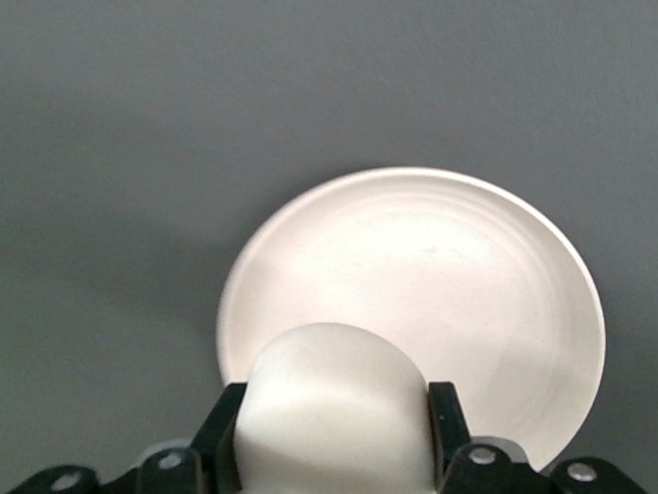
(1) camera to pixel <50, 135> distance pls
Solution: 30.1 centimeters
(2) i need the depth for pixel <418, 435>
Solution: 13.6 centimeters
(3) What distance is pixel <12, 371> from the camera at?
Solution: 35.4 centimeters
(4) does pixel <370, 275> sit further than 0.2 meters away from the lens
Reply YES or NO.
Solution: YES
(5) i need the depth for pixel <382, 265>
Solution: 28.9 centimeters
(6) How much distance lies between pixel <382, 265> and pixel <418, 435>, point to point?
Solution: 15.7 centimeters
